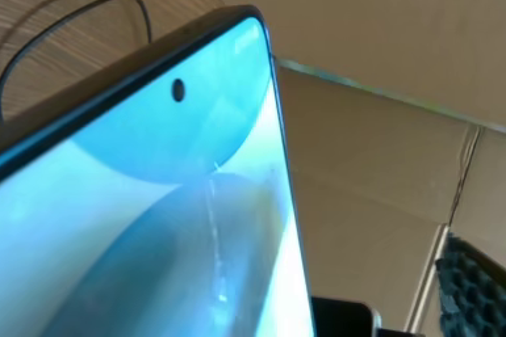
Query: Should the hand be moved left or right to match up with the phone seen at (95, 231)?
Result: left
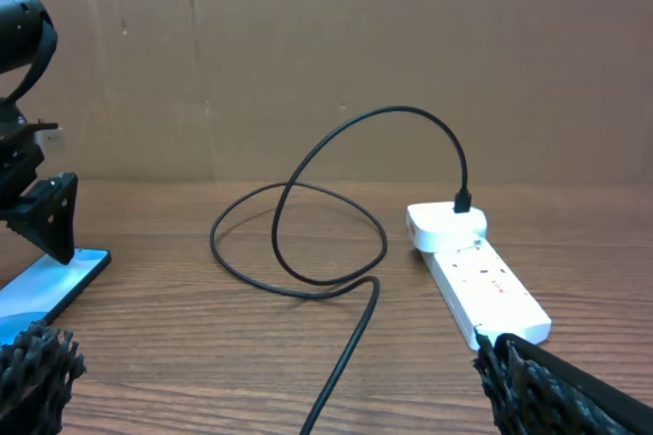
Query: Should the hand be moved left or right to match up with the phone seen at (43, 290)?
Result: left
